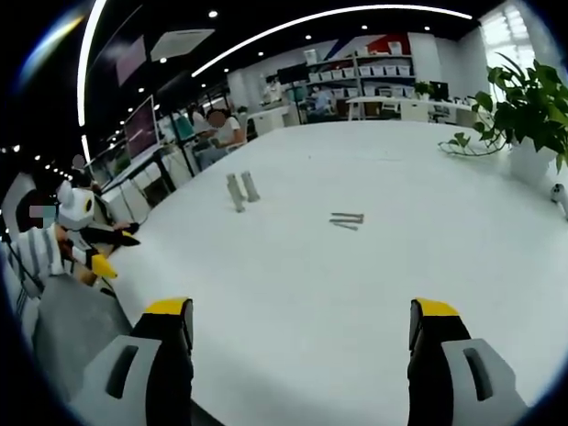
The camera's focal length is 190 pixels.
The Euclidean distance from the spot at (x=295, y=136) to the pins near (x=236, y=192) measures 0.573 meters.
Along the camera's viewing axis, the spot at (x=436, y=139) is 0.513 meters out.
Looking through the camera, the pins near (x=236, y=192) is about 0.405 meters away.
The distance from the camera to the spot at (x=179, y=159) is 1.923 meters.
